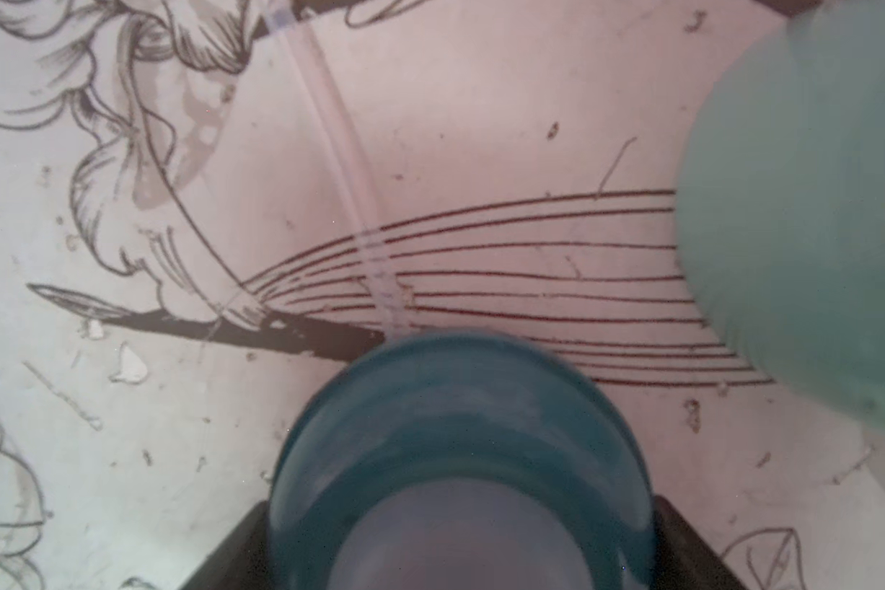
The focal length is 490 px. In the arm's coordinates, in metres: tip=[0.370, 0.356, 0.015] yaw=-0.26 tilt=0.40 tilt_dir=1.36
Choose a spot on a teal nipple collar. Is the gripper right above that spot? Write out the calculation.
Teal nipple collar: pixel (454, 426)
Spot straight below the gripper: (462, 519)
Error right in the picture ≈ 0.000 m
Error up in the picture ≈ 0.028 m
Picture right, in the arm's axes = (cos(yaw), sin(yaw)) = (cos(-0.26), sin(-0.26)) = (0.966, -0.257)
Picture up, in the arm's axes = (-sin(yaw), cos(yaw)) = (0.257, 0.966)
Move = error right × picture right + error up × picture up = 0.000 × (0.966, -0.257) + 0.028 × (0.257, 0.966) = (0.007, 0.027) m
New position = tip + move = (0.370, 0.356) + (0.007, 0.027) = (0.377, 0.383) m
Distance to move = √(0.007² + 0.027²) = 0.028 m
Lined up (within 0.02 m)? 0.028 ≥ 0.02, so no
